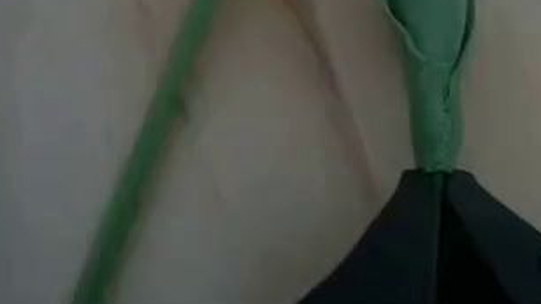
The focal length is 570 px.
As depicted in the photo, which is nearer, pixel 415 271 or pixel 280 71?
pixel 415 271

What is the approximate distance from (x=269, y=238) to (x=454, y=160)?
3.8 cm

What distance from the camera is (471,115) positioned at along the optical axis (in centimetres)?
11.2

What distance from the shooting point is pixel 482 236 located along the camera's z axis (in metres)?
0.07

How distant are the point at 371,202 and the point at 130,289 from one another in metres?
0.05

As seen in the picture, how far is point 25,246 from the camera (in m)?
0.12

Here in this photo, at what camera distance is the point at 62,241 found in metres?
0.12

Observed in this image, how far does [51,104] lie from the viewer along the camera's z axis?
122 millimetres

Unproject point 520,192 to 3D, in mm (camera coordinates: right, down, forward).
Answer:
(50, 8, 108)

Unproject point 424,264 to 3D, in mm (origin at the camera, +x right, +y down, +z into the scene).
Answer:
(19, 14, 68)

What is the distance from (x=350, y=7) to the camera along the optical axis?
12.0 centimetres

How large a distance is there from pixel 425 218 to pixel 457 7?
0.06m

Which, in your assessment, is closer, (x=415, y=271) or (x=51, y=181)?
(x=415, y=271)

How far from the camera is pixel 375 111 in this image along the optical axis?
0.373ft

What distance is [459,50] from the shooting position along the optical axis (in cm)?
11.5

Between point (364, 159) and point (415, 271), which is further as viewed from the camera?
point (364, 159)

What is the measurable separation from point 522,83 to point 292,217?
5.5 cm

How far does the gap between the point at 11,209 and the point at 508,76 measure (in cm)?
10.0

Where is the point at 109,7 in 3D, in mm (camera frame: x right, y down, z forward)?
(-33, -30, 126)

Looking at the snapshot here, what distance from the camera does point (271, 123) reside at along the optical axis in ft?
0.38
